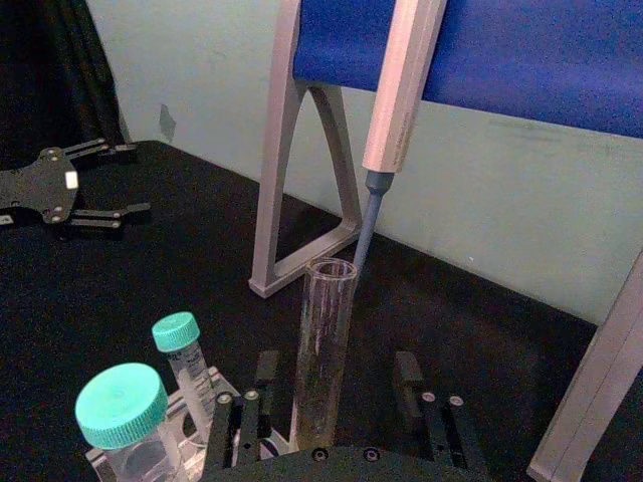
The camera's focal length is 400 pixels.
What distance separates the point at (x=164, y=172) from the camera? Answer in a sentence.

The point at (x=164, y=172) has a depth from the camera of 68.3 centimeters.

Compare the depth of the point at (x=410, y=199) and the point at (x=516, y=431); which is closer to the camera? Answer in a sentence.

Of the point at (x=410, y=199) and the point at (x=516, y=431), the shallower in depth is the point at (x=516, y=431).

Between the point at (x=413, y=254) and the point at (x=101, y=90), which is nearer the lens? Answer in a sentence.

Of the point at (x=101, y=90) and the point at (x=413, y=254), the lower depth value goes to the point at (x=413, y=254).

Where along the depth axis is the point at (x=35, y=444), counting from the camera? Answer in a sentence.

Measured from the camera, the point at (x=35, y=444) is 27.7 centimeters away.

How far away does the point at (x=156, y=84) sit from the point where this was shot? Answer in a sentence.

From the viewpoint of this photo, the point at (x=156, y=84) is 73.9 centimeters away.

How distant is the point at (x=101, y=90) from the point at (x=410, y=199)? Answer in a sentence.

The actual distance between the point at (x=410, y=199) and the point at (x=101, y=90) is close to 75.5 centimeters.

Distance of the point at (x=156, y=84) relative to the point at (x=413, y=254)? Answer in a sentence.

The direct distance between the point at (x=413, y=254) and the point at (x=156, y=84) works out to 58.9 centimeters.

